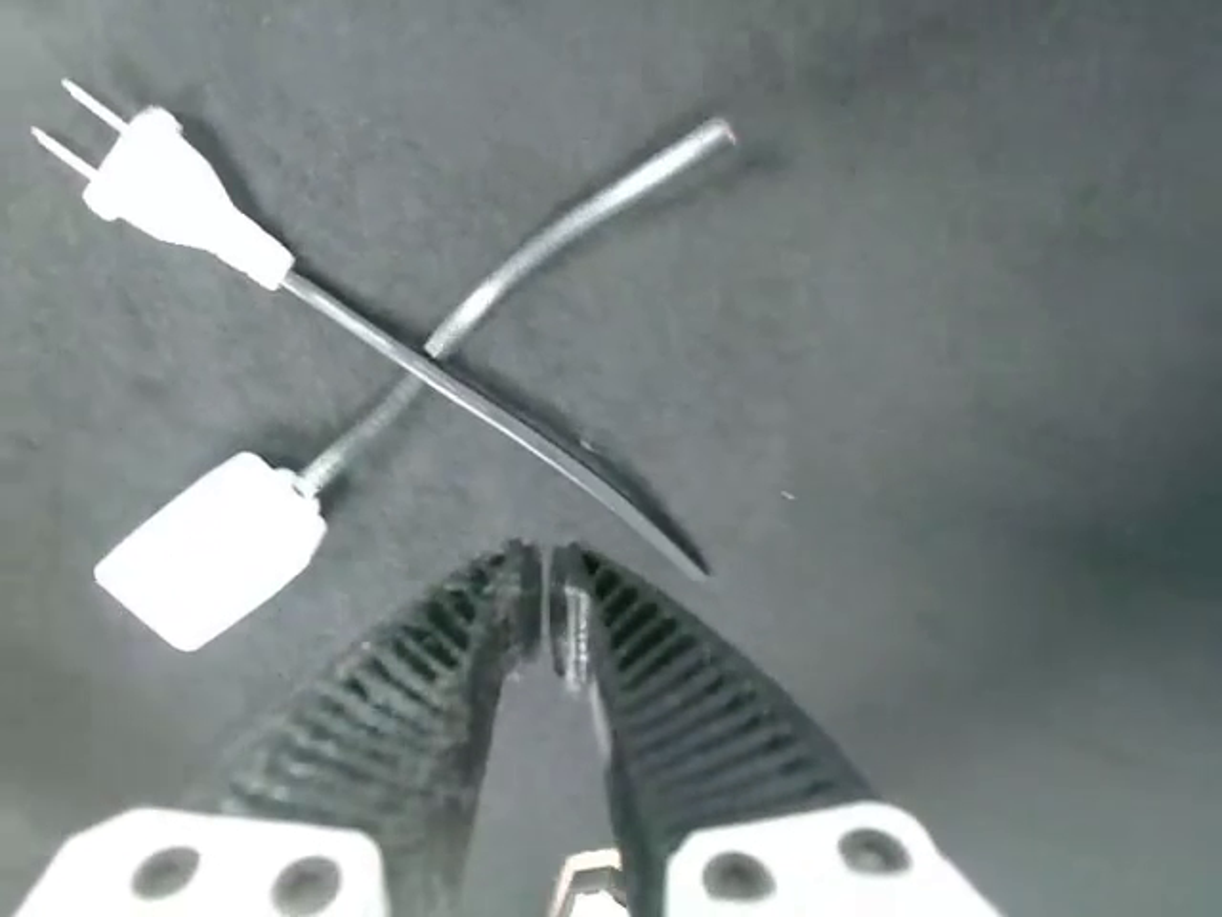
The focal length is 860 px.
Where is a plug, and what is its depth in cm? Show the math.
Position in the image: (163, 170)
Endpoints: (147, 234), (186, 140)
Size in pixels = sqrt((186 - 147)^2 + (234 - 140)^2) = 102 px
Actual size ≈ 2.3 cm
Depth = focal length * actual size / size in pixels = 860 * 2.3 / 102 = 19.4 cm
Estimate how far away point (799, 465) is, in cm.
21.2
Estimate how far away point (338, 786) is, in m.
0.084
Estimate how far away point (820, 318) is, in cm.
19.6
